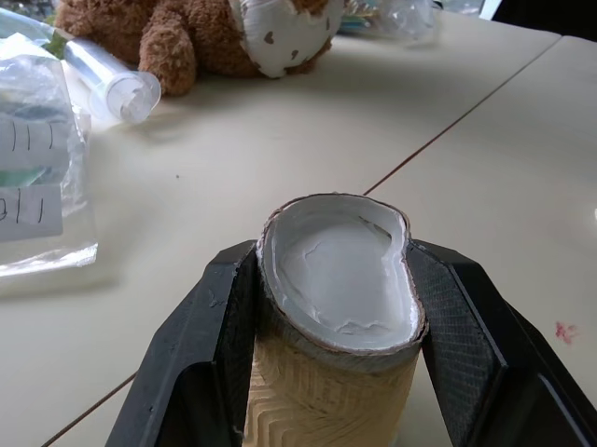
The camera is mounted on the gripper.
[request] How far back from the lens is point [286, 43]?
[reply] 0.345 m
[request] farther from camera: point [312, 396] than point [15, 145]? (Y/N)
[reply] N
[request] the depth at point [101, 58]?
[reply] 0.329 m
[request] What distance is point [459, 146] from the camera at?
[reply] 0.300 m
